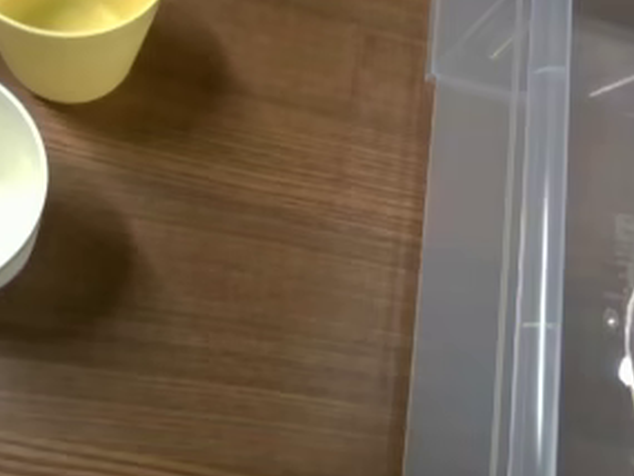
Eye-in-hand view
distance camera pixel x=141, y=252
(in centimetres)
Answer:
31.1 cm
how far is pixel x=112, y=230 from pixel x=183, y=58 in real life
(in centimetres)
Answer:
8.9 cm
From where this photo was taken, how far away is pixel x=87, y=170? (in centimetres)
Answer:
31.2 cm
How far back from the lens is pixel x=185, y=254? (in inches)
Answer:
12.5 in
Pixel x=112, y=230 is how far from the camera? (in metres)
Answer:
0.310 m
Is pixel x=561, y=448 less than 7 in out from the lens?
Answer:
No
